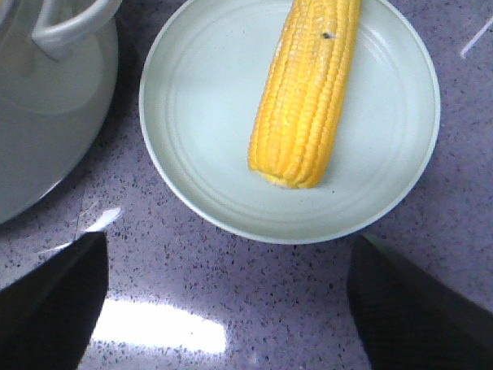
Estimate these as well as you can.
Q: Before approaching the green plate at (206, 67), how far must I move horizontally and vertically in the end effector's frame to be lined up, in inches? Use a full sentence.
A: To center the green plate at (206, 67) on the tool axis, the gripper moves 0.7 in to the left and 1.2 in up.
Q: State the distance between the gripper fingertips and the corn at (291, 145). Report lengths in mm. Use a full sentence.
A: The gap from the gripper tips to the corn at (291, 145) is around 128 mm.
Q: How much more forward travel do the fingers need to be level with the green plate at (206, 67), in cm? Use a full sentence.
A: The approach-axis offset between the TCP and the green plate at (206, 67) is 19.7 cm.
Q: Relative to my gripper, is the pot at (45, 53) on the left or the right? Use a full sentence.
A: Relative to the gripper, the pot at (45, 53) is on the left.
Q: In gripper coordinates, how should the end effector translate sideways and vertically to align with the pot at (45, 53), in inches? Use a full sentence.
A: The sideways and vertical offset from the gripper's axis to the pot at (45, 53) is 3.3 in to the left and 2.0 in up.
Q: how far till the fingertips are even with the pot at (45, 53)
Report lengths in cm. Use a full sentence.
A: Counting only the direction the gripper points, the pot at (45, 53) is ahead of the jaw tips by 9.1 cm.
